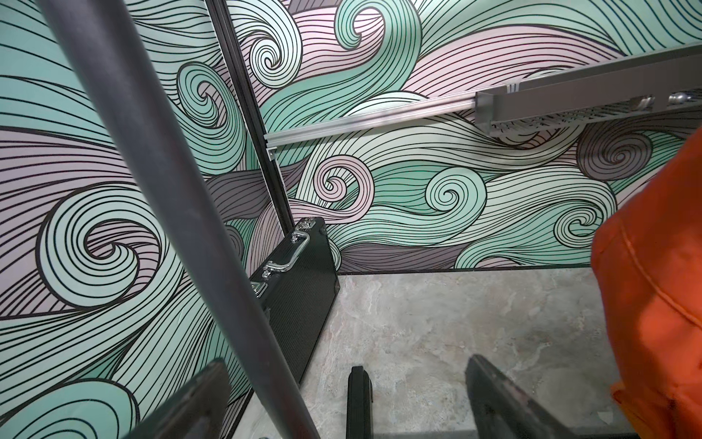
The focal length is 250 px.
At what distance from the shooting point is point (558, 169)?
53.3 centimetres

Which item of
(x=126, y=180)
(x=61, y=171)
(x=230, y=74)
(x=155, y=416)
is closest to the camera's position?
(x=155, y=416)

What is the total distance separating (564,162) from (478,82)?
0.248 metres

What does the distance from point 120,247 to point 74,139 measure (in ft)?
0.419

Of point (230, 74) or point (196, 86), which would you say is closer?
point (196, 86)

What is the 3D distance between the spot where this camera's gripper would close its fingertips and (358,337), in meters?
0.468

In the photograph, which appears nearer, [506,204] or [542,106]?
[542,106]

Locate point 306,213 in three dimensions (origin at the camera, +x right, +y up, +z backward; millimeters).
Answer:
(-116, 29, -715)

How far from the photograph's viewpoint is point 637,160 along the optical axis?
0.494 meters

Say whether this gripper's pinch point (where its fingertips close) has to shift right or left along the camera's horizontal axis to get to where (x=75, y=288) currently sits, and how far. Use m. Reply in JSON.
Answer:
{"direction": "left", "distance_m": 0.307}

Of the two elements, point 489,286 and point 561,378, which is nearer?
point 561,378

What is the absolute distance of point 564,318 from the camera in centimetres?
46.9

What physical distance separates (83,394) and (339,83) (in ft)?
2.016

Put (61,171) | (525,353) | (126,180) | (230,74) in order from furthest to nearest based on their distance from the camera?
(230,74), (525,353), (126,180), (61,171)

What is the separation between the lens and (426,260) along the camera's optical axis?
27.36 inches

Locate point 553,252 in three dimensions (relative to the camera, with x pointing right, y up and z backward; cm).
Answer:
(51.3, -6.5, -60.9)

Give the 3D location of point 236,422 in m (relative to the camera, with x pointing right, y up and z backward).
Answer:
(-0.191, -0.322, -0.427)

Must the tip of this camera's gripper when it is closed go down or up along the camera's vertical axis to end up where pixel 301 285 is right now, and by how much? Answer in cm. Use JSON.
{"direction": "down", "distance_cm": 5.5}

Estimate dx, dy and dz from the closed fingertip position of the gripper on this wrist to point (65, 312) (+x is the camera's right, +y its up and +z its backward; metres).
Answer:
(-0.308, -0.040, -0.174)

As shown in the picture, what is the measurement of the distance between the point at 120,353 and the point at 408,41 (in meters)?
0.669

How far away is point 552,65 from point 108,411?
85.0 centimetres

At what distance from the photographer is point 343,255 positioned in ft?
2.462

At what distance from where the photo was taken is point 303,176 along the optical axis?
66.6 cm

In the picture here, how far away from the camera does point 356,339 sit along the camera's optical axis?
1.720ft

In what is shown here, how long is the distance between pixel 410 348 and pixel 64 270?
0.518 m

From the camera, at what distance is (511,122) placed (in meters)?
0.387

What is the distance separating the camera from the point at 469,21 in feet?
1.504
